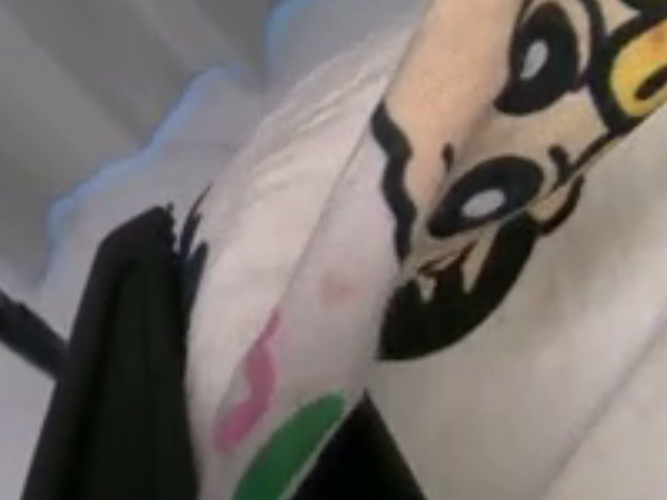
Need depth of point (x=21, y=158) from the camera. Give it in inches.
56.4 inches
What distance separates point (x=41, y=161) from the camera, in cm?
146.0 centimetres
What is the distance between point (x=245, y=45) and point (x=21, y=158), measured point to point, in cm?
34.1 centimetres
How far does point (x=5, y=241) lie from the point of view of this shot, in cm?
145.5 centimetres
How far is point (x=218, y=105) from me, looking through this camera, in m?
1.475 metres
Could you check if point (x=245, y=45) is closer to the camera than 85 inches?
yes
